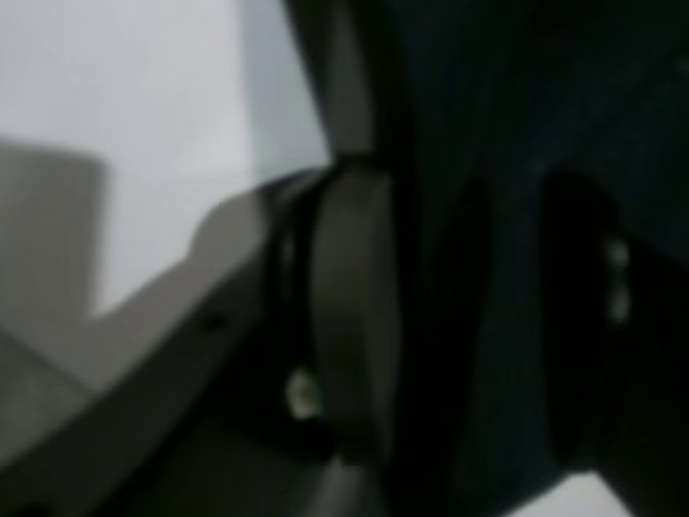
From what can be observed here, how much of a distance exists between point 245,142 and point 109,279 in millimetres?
28

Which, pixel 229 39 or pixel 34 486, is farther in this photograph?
pixel 229 39

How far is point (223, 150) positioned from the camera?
4.18 inches

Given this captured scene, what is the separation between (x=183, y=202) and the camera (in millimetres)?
106

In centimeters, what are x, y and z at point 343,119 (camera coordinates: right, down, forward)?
(0.0, -2.1, 10.7)

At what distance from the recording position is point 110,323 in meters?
0.108

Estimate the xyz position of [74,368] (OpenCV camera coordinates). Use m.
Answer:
(-0.039, 0.016, 0.108)

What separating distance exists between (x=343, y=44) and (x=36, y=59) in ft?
0.130

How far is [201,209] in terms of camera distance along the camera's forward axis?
107mm

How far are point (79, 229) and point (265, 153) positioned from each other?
2.8 centimetres

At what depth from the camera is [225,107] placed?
0.104m

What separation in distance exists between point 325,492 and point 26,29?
0.085m

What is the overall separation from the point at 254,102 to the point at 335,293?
0.036m

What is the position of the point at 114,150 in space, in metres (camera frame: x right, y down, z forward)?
(-0.030, -0.015, 0.100)

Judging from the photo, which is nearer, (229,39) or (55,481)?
(55,481)

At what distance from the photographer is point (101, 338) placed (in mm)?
108

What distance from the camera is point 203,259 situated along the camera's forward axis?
110 millimetres

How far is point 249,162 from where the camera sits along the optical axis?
0.108 meters

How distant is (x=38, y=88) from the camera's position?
0.311 feet
